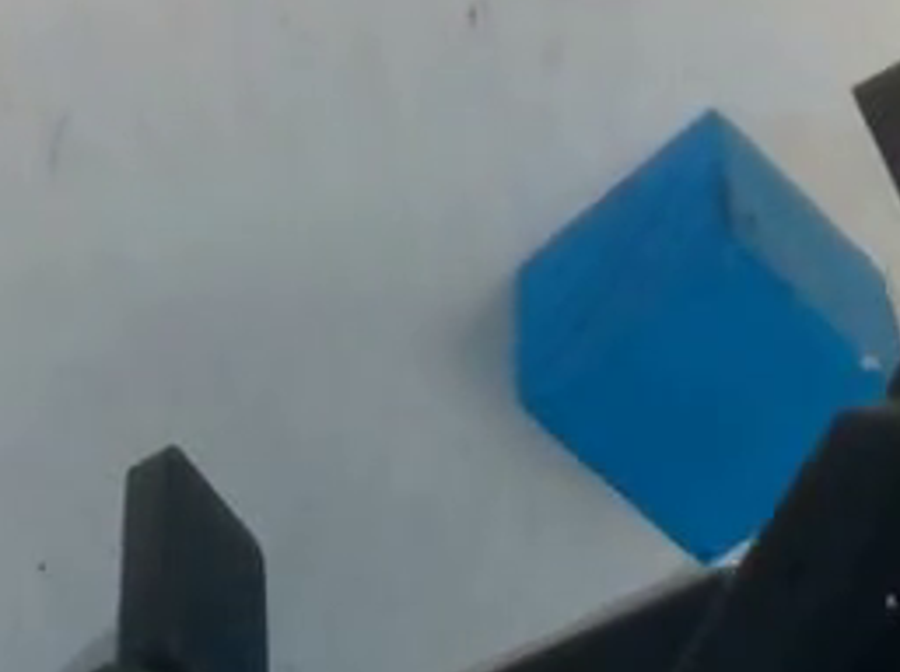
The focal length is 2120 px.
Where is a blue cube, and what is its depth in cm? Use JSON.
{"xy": [702, 320], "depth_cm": 35.1}
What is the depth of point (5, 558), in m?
0.462
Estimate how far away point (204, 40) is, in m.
0.383
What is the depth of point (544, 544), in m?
0.446
